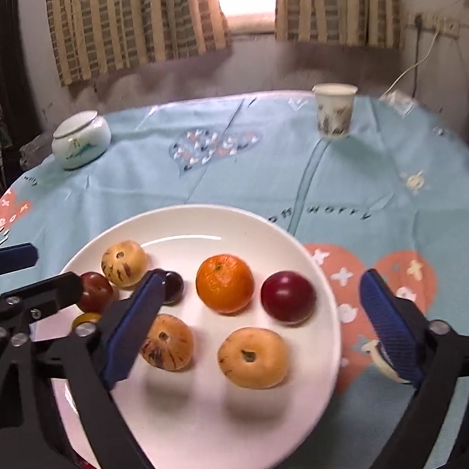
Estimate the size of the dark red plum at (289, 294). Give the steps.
Real size ≈ 3.6 cm
Edge pixels: (273, 318), (304, 276)
Size in the image = sqrt((304 - 273)^2 + (318 - 276)^2) = 52 px
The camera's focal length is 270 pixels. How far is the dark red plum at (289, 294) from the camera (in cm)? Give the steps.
Depth = focal length * real size / size in the image = 270 * 3.6 / 52 = 18.7 cm
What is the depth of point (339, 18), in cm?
69.4
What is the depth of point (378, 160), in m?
0.360
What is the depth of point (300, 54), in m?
0.931
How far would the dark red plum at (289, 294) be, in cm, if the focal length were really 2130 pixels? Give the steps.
Depth = focal length * real size / size in the image = 2130 * 3.6 / 52 = 147.5 cm
